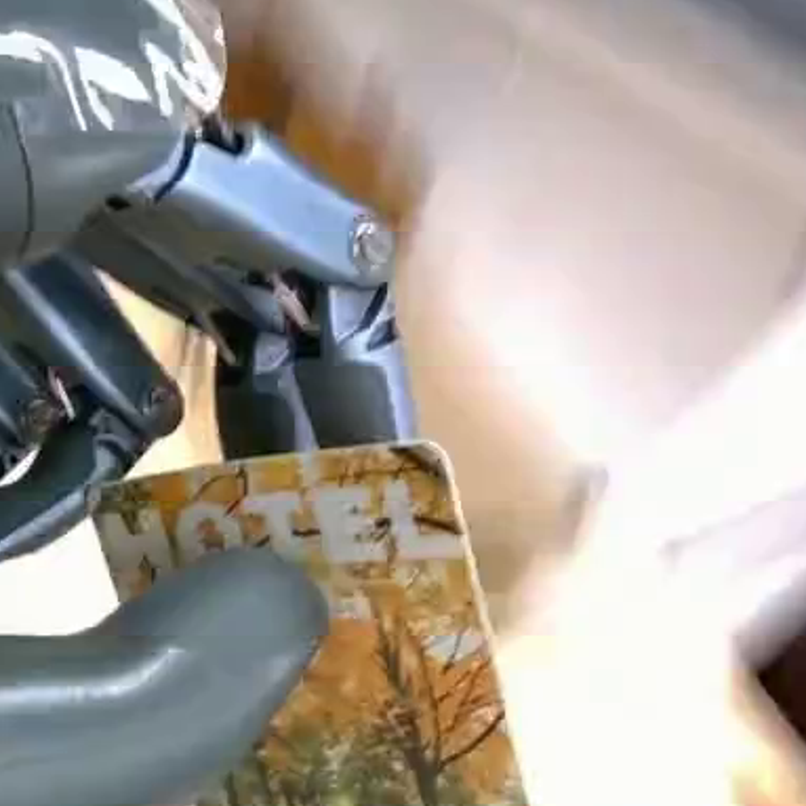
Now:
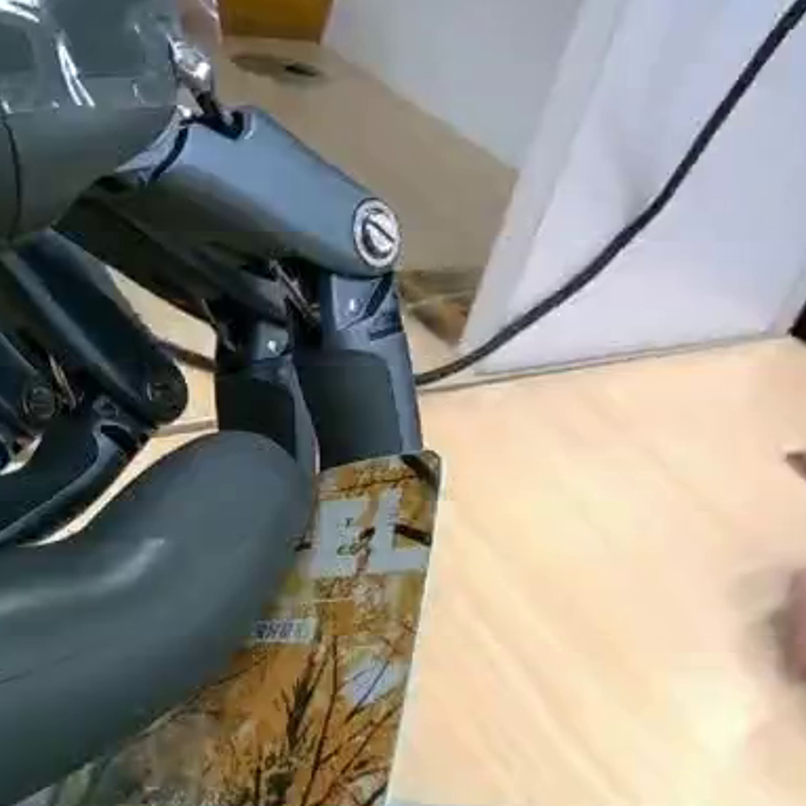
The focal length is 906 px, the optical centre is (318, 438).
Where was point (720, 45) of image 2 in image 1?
[765, 480]
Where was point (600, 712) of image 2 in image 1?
out of view
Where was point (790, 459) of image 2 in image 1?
[727, 797]
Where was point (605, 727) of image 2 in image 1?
out of view
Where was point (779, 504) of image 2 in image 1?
out of view
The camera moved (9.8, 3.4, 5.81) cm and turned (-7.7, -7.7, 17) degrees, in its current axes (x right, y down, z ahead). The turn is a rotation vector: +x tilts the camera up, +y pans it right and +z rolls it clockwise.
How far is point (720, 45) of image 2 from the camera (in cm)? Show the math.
Same point in image 1: (765, 480)
Lens distortion: small
Without the rotation = (765, 480) rotated by (7.7, 7.7, -17) degrees = (907, 193)
Shift in x = 907 - 720 = 187 px
Pixels from centre = 907 - 318 = 589 px
Depth = (focal length × move right - pixels from centre × move ahead) / shift = (906 × 9.8 - 589 × 5.81) / 187 = (8878.8 - 3422.09) / 187 = 5456.71 / 187 = 29.2 cm
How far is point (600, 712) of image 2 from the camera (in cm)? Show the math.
Same point in image 1: out of view, so can't triangulate
Depth ≈ 22.4 cm
